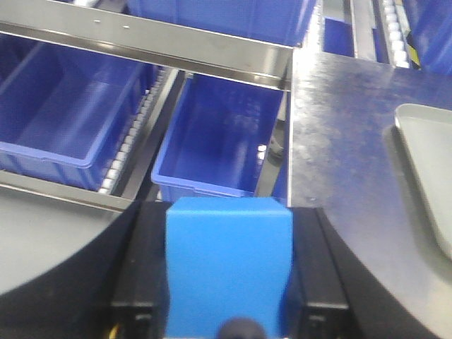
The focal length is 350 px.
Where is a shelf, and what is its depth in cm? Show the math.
Pixel: (141, 39)
Opposite edges: (141, 61), (149, 19)
Size in pixels = sqrt((149 - 141)**2 + (61 - 19)**2) = 43 px
Real size ~ 8.4 cm
Depth = focal length * real size / size in pixels = 350 * 8.4 / 43 = 68.4 cm
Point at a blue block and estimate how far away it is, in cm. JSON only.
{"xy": [227, 244], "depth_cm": 9.1}
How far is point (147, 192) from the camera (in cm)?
107.2
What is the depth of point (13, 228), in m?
1.080
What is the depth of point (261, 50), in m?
0.628
